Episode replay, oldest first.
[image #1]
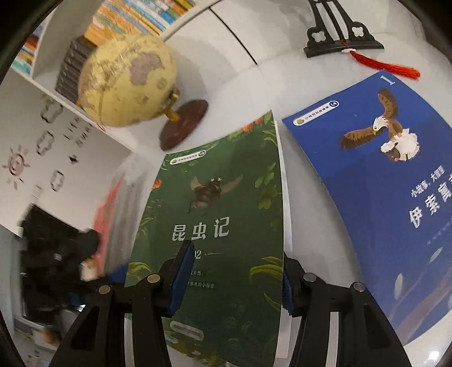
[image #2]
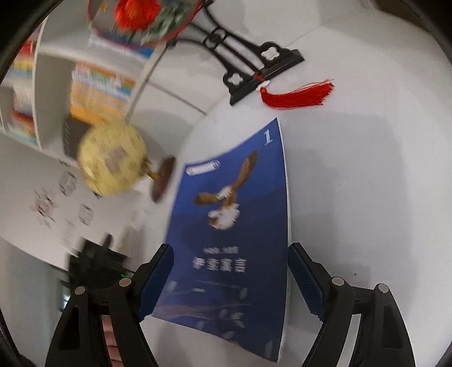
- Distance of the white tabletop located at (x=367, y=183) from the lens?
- Looks like 90 millimeters.
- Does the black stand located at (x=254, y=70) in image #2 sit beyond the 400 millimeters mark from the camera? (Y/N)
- N.
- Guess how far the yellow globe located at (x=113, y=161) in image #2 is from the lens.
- About 301 millimeters.
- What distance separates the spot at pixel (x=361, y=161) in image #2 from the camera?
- 97 millimeters from the camera.
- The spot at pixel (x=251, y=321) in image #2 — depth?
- It's about 114 millimeters away.
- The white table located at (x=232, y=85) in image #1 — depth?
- Approximately 301 millimeters.
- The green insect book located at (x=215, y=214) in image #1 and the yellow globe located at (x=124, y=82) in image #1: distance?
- Straight line: 221 millimeters.
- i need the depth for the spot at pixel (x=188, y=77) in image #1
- 321 millimeters.
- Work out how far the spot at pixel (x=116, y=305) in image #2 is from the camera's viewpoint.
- 51 millimeters.
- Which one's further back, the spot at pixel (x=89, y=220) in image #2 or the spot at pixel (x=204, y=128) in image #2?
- The spot at pixel (x=89, y=220) in image #2 is further away.
